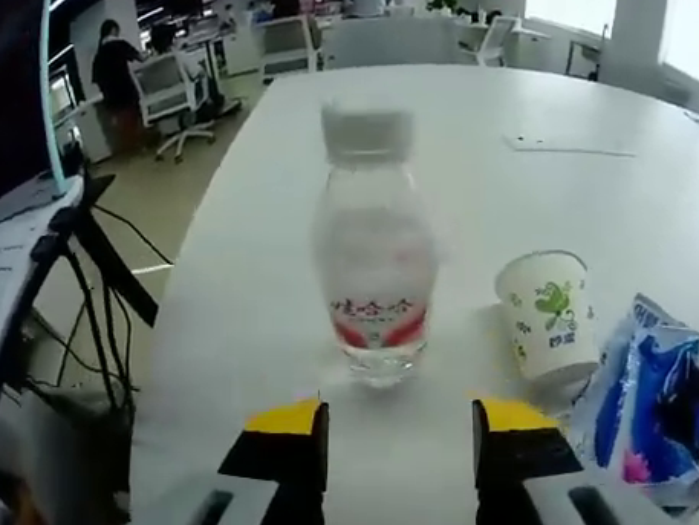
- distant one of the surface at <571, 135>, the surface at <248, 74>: The surface at <248, 74>
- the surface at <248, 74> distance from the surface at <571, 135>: 528.1 cm
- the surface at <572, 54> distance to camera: 206.6 cm
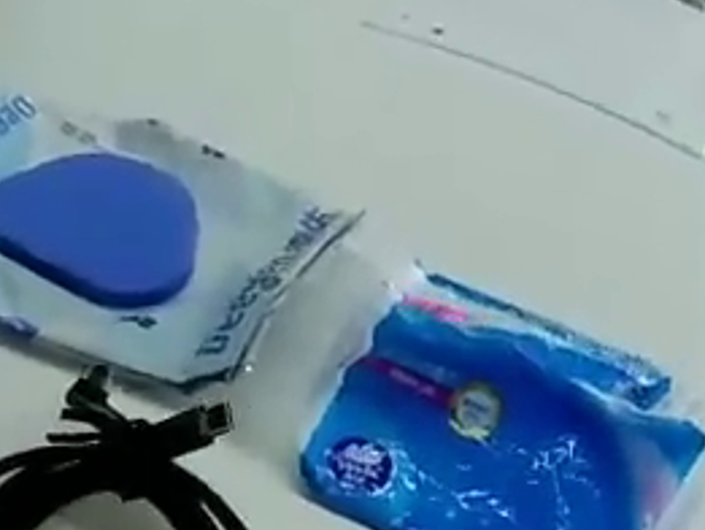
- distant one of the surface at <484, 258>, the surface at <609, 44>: The surface at <609, 44>
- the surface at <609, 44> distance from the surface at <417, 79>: 27.8 cm
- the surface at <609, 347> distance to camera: 22.8 cm
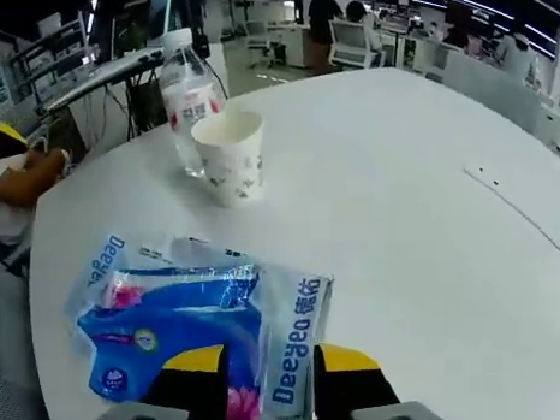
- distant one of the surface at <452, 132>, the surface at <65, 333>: The surface at <452, 132>
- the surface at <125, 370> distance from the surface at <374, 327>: 17.8 cm
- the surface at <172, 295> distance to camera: 15.9 cm
